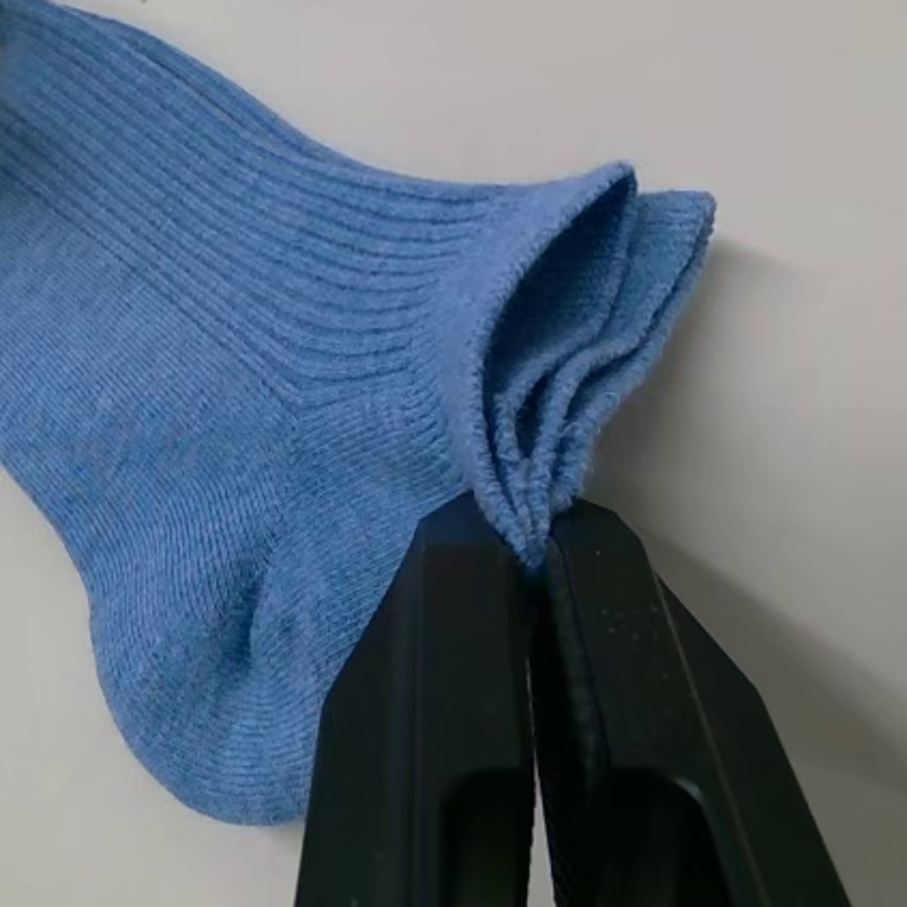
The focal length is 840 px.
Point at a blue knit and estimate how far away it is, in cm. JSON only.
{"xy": [236, 346], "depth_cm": 13.2}
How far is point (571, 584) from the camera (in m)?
0.072
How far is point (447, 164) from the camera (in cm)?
13.1
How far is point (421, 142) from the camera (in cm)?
13.6
